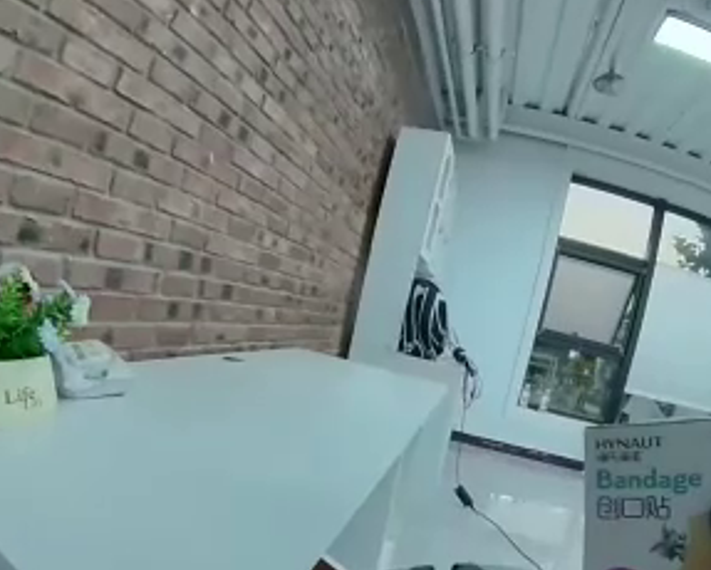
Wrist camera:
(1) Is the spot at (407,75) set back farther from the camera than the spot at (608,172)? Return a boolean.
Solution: false
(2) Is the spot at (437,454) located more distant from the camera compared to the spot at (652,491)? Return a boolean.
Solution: true
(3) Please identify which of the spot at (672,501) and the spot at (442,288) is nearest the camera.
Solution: The nearer one is the spot at (672,501).
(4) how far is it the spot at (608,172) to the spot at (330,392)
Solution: I get 3.16 m.
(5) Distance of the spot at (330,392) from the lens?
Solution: About 0.82 m.
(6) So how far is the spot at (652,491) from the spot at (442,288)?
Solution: I'd say 2.87 m.
